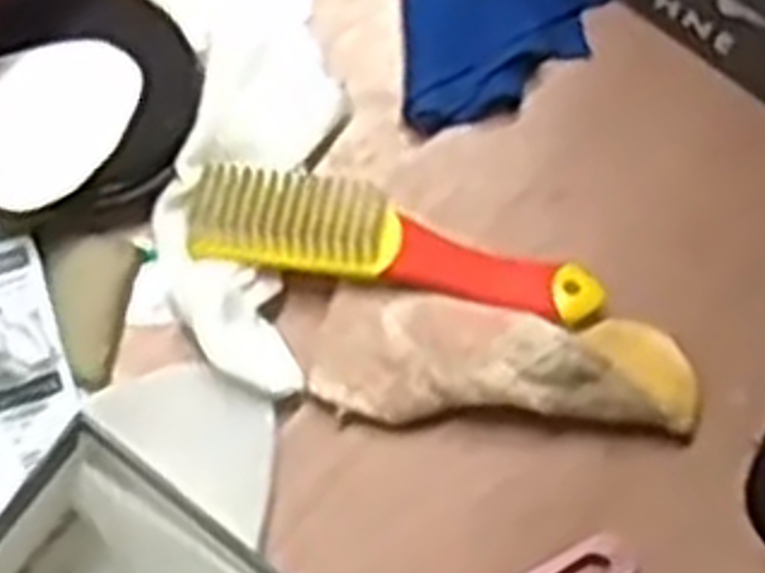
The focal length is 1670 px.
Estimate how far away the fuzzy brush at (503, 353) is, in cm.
62.2
